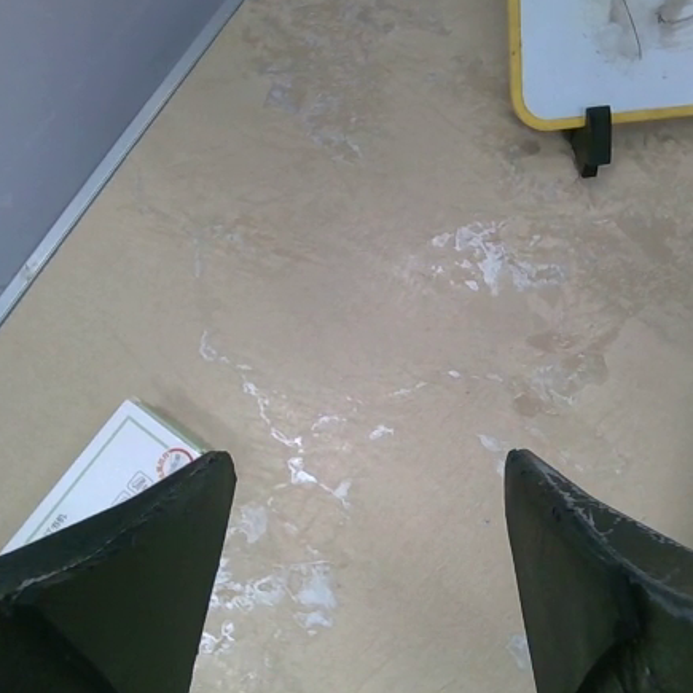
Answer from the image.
[INFO] TCP advance needed to reach the white sheet seen at [109, 480]: 7.7 cm
[INFO] sideways offset of the white sheet seen at [109, 480] from fingertips: 13.3 cm left
